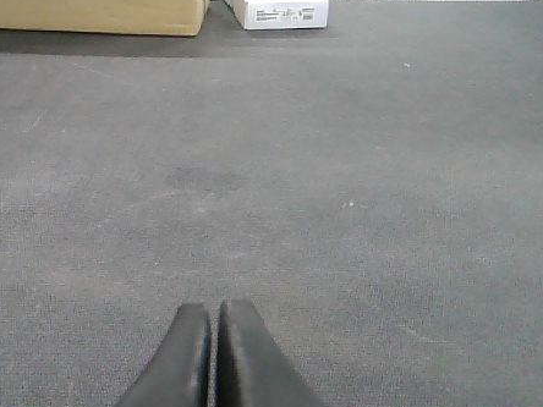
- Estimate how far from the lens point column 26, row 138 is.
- around 0.581 m
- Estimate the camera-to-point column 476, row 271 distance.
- around 0.425 m
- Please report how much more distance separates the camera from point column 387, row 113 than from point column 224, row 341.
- around 0.587 m
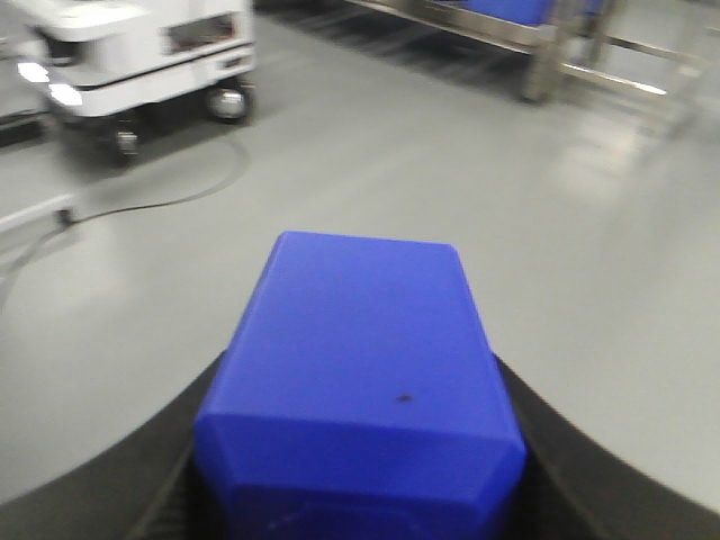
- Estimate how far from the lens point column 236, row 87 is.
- around 2.236 m
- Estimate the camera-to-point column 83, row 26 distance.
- around 1.676 m
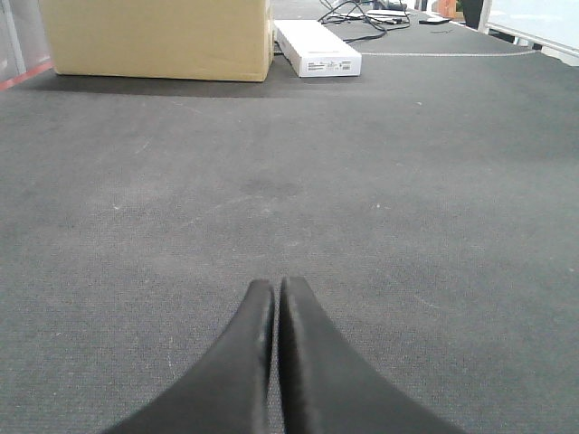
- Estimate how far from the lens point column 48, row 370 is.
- around 0.295 m
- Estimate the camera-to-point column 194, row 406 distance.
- around 0.064 m
